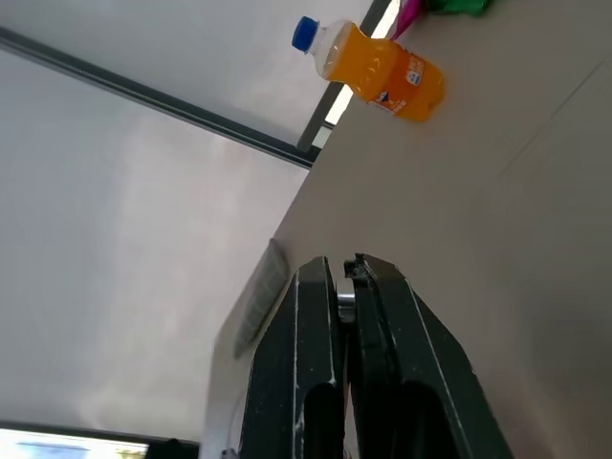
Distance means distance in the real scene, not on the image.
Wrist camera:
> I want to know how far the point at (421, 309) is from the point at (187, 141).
about 89.1 centimetres
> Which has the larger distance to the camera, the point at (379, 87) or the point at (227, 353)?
the point at (227, 353)
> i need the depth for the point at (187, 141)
about 88.3 centimetres
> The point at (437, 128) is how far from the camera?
about 38.2 centimetres
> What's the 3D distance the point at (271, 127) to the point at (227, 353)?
about 52.1 centimetres
